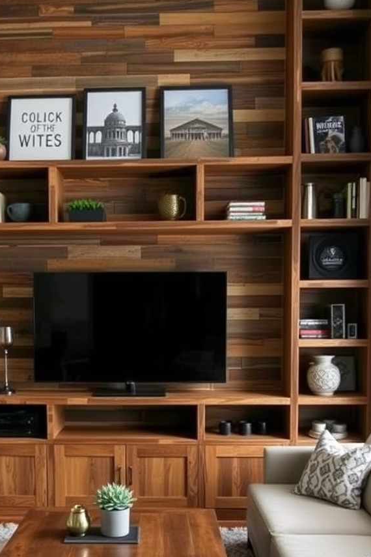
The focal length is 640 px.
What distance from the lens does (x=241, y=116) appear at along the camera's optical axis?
465cm

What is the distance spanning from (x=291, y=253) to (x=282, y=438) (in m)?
1.23

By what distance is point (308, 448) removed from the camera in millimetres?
3554

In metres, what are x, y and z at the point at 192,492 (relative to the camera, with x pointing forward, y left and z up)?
(4.08, -0.05, -1.40)

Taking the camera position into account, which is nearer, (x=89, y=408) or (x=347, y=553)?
(x=347, y=553)

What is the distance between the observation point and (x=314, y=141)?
4.43 m

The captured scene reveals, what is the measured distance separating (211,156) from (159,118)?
465 mm

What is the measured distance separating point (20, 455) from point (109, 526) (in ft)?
5.42

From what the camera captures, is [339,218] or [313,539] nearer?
[313,539]

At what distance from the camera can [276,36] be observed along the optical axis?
4678 mm

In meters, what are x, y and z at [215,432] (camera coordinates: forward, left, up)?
(4.32, -0.21, -1.06)

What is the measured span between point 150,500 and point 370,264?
2126 millimetres

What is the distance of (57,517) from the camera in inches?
114

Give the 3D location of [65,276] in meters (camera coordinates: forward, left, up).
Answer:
(4.38, 0.83, 0.01)

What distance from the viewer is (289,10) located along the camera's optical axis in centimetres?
457

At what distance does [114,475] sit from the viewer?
13.3 ft

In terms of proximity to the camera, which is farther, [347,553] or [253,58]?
[253,58]

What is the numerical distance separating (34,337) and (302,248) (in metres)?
1.98

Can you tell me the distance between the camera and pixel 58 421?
4.31 metres

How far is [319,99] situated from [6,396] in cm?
296

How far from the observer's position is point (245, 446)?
13.5 ft
